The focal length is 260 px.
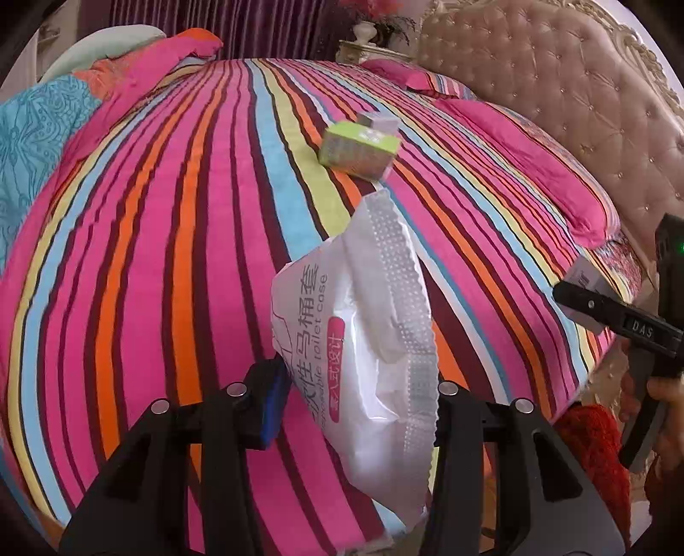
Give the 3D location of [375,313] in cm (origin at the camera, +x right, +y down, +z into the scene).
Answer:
(0.9, 0.9, 6.9)

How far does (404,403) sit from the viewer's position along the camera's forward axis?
6.3cm

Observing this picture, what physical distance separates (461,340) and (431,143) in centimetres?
40.8

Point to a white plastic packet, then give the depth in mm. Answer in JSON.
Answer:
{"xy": [363, 342], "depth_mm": 71}

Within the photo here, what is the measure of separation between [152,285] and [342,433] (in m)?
0.174

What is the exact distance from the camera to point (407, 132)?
0.445 meters

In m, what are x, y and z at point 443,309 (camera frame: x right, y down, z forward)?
(0.084, 0.026, 0.204)

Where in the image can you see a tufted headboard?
[555, 107]

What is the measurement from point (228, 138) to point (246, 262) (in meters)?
0.230

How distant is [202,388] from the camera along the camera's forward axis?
13.2cm

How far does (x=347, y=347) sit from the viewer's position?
0.072 meters

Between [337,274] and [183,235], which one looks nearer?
[337,274]

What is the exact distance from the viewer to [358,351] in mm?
71

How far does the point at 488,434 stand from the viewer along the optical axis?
0.061 m

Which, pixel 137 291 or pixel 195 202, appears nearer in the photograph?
pixel 137 291

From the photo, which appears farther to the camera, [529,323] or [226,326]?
[529,323]

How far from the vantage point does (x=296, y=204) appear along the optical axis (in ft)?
0.803

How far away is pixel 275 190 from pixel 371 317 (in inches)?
8.70

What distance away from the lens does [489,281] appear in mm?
238
